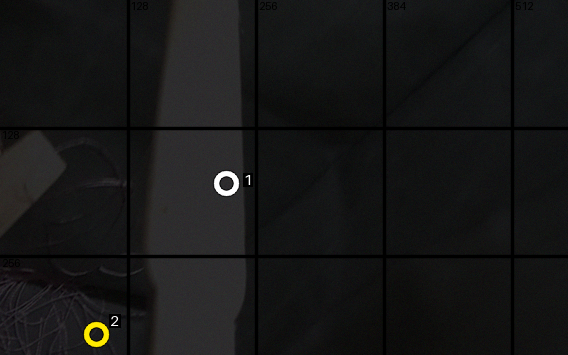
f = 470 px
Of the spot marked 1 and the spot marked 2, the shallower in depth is the spot marked 1.
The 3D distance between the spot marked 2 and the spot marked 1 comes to 25 centimeters.
